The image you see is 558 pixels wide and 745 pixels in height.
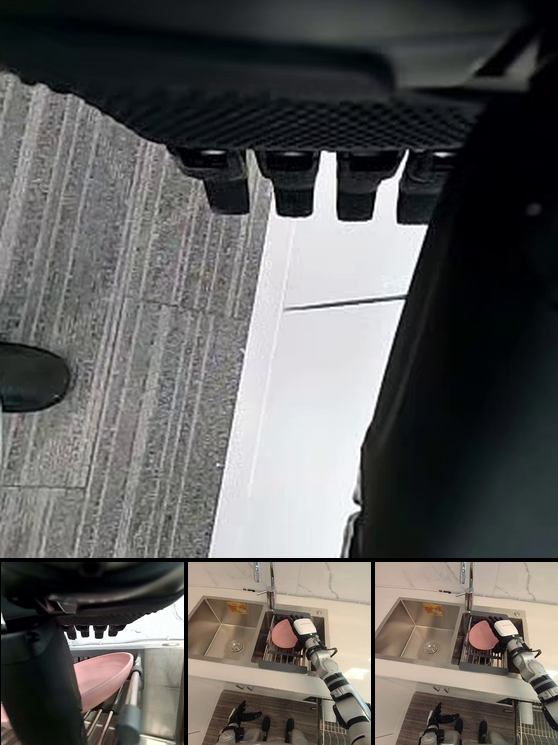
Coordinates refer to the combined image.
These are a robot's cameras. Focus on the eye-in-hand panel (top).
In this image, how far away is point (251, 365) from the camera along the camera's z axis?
0.614 m

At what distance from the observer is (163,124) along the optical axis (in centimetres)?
8.2

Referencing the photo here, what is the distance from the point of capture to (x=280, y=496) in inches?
18.90

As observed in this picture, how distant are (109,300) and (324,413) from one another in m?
0.295

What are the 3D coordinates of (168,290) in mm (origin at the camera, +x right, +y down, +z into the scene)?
(-128, 13, 623)

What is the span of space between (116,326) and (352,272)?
299mm

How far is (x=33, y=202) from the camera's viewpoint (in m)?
0.583

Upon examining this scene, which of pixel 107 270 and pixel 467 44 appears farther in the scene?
pixel 107 270

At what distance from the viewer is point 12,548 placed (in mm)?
541

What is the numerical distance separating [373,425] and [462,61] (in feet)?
0.133

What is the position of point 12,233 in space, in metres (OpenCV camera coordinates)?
(-0.278, -0.048, 0.574)

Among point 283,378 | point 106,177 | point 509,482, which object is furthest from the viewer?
point 106,177

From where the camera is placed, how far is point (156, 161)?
63.1cm

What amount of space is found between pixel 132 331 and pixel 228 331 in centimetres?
11.1

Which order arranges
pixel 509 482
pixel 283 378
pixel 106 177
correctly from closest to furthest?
pixel 509 482 → pixel 283 378 → pixel 106 177

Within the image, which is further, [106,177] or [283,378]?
[106,177]

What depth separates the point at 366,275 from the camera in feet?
1.379

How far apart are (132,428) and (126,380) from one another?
56 mm

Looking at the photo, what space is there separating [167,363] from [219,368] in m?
0.062

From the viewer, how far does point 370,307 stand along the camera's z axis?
0.405 m

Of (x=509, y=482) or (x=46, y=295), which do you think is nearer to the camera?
(x=509, y=482)

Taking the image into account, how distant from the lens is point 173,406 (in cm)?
61.2

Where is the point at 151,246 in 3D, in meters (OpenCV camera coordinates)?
(-0.146, -0.037, 0.621)
